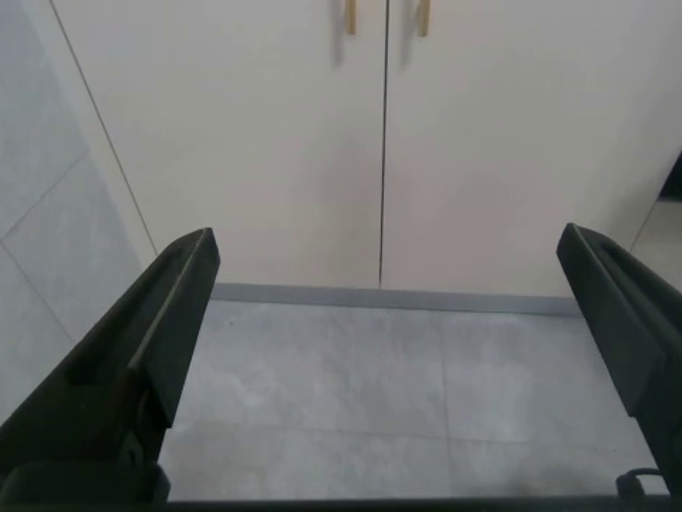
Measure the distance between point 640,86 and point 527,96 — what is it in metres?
0.140

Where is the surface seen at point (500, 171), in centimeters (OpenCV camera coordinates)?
(24.0, -12.7, 68.2)

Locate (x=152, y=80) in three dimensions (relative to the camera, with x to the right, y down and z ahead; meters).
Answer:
(-0.252, -0.236, 0.627)

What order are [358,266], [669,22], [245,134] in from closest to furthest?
[669,22] < [245,134] < [358,266]

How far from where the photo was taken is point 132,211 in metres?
0.785

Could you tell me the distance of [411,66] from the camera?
587mm

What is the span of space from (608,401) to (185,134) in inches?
33.42

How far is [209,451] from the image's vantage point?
0.783 metres

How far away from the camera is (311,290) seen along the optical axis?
95.5 centimetres

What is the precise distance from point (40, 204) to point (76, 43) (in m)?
0.212

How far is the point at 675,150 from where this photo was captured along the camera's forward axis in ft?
2.063

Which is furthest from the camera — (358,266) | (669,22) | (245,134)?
(358,266)

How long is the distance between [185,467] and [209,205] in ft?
1.429

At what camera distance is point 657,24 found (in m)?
0.525

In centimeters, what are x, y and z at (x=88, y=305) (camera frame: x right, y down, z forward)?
(-38.8, 7.5, 71.9)

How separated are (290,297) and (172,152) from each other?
39.9 cm

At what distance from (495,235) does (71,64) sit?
2.203ft

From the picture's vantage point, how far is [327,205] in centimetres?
75.2

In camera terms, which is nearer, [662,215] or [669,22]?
[669,22]

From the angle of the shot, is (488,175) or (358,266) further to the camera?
(358,266)

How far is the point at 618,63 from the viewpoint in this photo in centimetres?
55.9

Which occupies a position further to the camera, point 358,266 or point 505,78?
point 358,266

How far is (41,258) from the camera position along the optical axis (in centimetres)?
62.0
